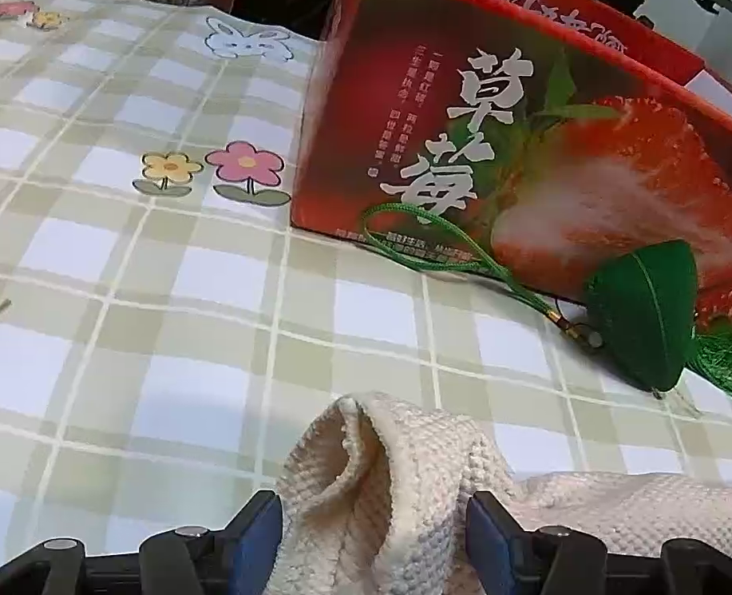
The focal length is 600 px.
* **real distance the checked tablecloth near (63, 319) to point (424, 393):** 0.139 m
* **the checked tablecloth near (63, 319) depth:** 0.198 m
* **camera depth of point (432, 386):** 0.230 m
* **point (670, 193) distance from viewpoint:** 0.255 m
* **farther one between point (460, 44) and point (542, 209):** point (542, 209)
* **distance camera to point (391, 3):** 0.205 m
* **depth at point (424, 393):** 0.226 m
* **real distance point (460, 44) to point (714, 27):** 1.223 m
